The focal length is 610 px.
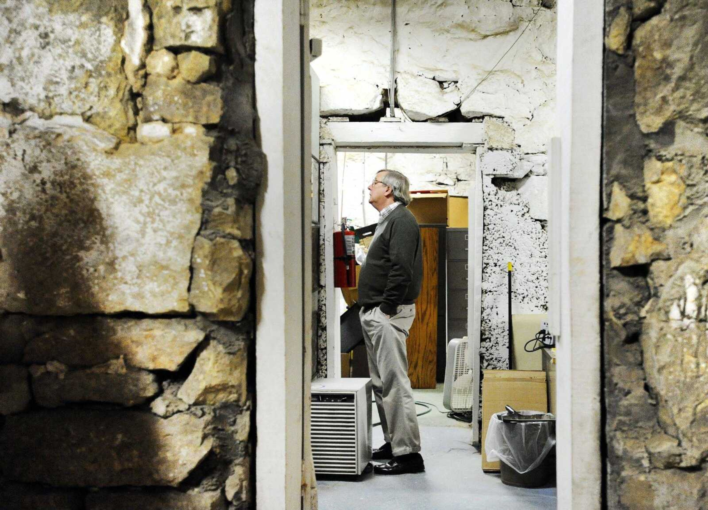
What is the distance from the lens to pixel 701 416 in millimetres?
1233

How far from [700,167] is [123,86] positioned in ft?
4.11

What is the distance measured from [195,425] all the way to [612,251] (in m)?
0.99

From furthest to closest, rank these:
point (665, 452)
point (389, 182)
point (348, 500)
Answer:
point (389, 182) > point (348, 500) > point (665, 452)

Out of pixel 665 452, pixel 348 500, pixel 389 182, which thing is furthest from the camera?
pixel 389 182

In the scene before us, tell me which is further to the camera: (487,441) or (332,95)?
(332,95)

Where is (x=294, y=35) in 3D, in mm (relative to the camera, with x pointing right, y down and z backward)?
(-142, -527, -1460)

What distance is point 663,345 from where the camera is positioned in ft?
4.13

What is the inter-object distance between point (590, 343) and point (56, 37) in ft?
4.49

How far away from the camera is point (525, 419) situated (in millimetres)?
3131

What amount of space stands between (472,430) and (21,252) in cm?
330

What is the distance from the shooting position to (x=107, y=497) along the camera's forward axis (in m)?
1.39

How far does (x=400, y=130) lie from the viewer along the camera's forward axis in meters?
3.83

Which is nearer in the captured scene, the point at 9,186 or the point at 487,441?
the point at 9,186

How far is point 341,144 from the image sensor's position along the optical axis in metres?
3.90

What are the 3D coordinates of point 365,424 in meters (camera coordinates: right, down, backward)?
(0.07, 0.98, -3.50)

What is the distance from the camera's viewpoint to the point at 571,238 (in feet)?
4.38

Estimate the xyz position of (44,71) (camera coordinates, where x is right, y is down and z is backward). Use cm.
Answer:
(-70, -41, -137)

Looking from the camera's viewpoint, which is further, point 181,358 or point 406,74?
point 406,74

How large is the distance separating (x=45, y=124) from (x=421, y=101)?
2799 mm

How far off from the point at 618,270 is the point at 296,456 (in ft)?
2.83

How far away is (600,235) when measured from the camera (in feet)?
4.39

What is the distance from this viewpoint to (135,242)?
1356 mm
